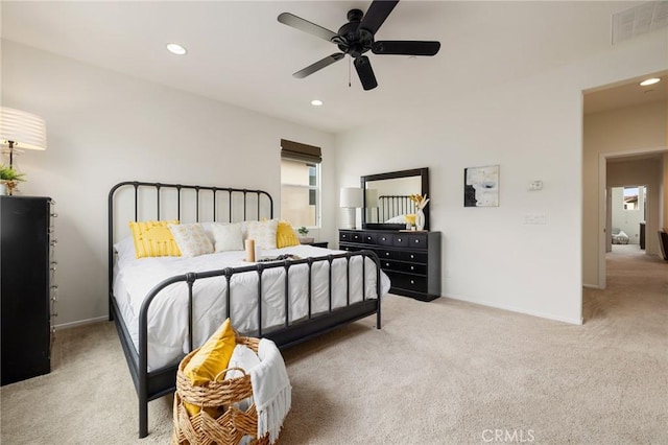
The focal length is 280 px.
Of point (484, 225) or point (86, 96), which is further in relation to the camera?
point (484, 225)

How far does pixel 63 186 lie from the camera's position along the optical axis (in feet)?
9.27

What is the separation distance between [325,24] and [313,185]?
3171 mm

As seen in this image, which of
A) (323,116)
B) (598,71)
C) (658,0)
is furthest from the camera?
(323,116)

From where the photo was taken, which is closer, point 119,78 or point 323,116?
point 119,78

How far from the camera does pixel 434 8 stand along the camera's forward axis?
2141mm

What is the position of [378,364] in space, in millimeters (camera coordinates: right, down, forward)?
(345, 1099, 2174)

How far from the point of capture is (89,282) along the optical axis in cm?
300

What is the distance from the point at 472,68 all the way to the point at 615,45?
1.22m

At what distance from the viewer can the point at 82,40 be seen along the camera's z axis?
2562 millimetres

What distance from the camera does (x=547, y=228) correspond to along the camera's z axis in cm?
321

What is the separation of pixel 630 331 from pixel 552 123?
227cm

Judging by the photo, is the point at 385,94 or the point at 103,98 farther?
the point at 385,94

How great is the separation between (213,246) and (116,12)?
7.20 ft

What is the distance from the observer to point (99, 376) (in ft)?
6.59

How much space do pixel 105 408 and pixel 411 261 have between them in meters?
3.43

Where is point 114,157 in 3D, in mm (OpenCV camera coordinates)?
(-2443, -725, 3111)

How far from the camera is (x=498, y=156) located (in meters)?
3.57

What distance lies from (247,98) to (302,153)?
1.37 meters

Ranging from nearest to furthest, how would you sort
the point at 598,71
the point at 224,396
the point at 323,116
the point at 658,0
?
1. the point at 224,396
2. the point at 658,0
3. the point at 598,71
4. the point at 323,116

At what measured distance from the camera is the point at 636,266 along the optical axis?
5.96 metres

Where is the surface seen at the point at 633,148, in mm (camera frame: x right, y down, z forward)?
(4219, -1038, 3947)

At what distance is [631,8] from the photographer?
2160 mm
